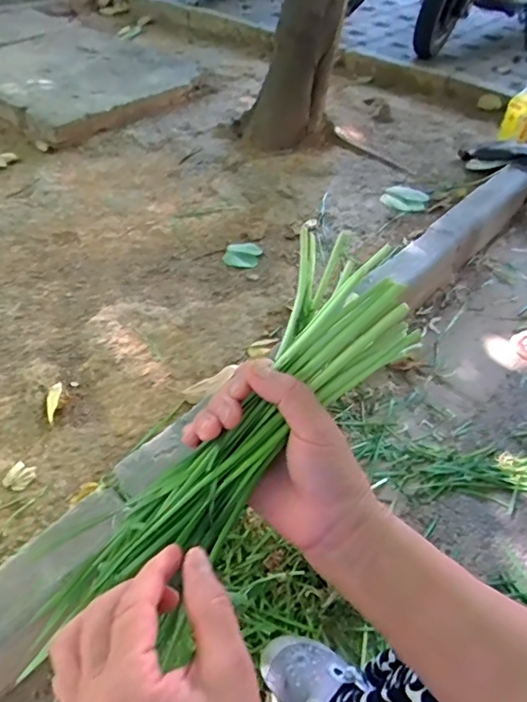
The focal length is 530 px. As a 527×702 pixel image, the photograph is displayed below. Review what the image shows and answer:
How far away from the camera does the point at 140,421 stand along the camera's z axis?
101.9cm

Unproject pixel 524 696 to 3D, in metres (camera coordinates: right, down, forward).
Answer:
(0.140, 0.185, 0.285)

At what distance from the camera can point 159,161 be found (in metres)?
1.86

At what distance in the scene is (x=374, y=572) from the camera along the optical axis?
308mm

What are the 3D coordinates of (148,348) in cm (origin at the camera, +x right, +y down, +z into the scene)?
(-24.9, -0.6, 115.3)

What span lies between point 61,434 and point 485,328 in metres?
0.98

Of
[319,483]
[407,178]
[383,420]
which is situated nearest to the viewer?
[319,483]

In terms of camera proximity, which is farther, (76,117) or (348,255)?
(76,117)

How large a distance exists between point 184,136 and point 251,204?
0.68 metres

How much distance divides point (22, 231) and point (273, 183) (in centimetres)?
76.9

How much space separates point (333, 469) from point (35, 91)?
2.29 metres

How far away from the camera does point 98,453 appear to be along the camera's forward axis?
95.2 centimetres

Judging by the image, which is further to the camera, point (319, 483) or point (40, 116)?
point (40, 116)

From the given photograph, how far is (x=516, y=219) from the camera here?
1564 millimetres

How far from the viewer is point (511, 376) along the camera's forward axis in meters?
1.18

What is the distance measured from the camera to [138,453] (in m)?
0.84

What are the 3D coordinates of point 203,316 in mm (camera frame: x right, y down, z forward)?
(-140, -81, 1247)

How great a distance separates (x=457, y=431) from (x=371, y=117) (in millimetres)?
1567

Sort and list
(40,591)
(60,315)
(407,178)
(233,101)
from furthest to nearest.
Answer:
(233,101), (407,178), (60,315), (40,591)

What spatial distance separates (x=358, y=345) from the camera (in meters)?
0.33

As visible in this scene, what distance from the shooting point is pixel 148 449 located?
83.7cm

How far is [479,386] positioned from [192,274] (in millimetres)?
747
